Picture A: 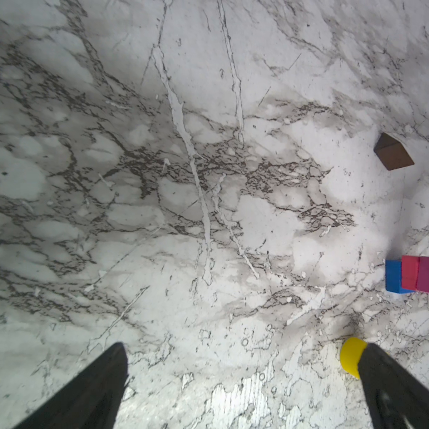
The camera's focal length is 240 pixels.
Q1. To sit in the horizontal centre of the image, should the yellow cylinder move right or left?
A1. left

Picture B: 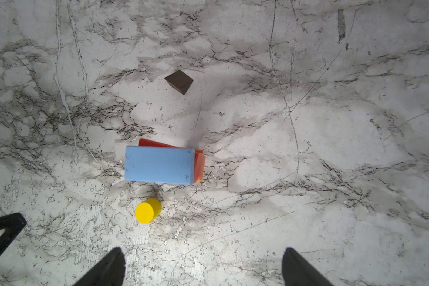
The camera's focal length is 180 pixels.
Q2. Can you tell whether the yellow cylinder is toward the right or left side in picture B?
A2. left

